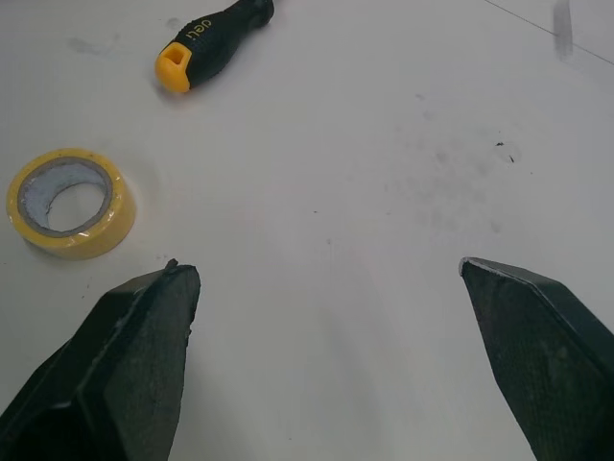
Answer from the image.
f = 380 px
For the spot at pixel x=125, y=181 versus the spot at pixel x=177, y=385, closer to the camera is the spot at pixel x=177, y=385.
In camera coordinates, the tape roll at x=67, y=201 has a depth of 173 mm.
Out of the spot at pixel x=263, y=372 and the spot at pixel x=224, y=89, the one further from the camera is the spot at pixel x=224, y=89.
